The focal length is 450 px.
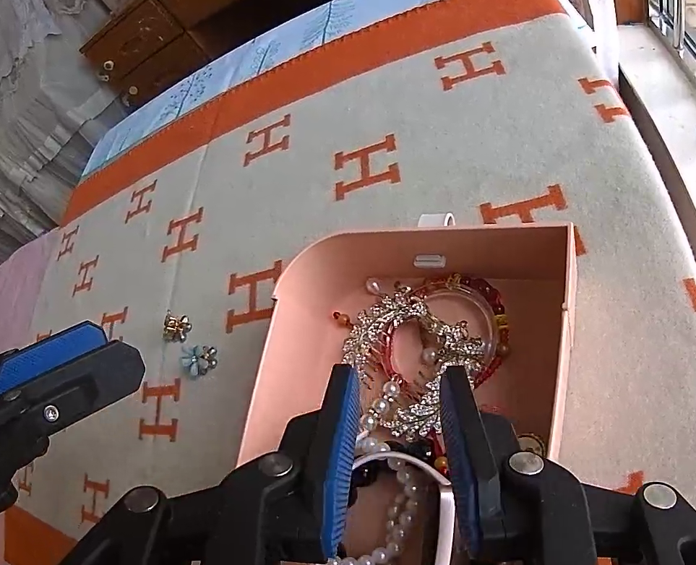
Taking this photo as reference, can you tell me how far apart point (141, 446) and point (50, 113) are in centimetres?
141.2

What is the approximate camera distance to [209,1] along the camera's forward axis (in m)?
0.980

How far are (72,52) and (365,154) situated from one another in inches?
56.60

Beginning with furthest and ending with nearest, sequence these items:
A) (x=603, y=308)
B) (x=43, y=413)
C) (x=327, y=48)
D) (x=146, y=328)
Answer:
(x=327, y=48) → (x=146, y=328) → (x=603, y=308) → (x=43, y=413)

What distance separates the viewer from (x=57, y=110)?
116.6cm

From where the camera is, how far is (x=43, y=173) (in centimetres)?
140.0

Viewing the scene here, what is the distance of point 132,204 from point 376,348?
365mm

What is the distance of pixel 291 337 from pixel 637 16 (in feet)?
3.068

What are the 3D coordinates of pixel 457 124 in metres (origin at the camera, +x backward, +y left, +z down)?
(-0.269, -0.070, -0.103)

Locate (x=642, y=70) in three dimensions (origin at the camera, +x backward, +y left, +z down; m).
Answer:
(-0.612, -0.531, -0.393)

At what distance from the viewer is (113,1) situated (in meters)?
1.183

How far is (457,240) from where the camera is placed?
7.22 inches

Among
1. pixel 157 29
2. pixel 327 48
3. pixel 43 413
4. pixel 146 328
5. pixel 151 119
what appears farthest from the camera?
pixel 157 29

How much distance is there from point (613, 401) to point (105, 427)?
14.11 inches

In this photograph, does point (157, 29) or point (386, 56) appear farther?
point (157, 29)

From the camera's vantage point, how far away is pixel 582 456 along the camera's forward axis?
0.514 feet

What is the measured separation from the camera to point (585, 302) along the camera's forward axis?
0.603 ft

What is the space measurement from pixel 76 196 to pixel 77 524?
1.557ft

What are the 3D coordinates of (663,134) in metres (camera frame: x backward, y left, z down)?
(-0.548, -0.500, -0.240)

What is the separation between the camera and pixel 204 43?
1.110 m

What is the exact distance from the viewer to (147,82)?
3.963 ft

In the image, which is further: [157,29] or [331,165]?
[157,29]
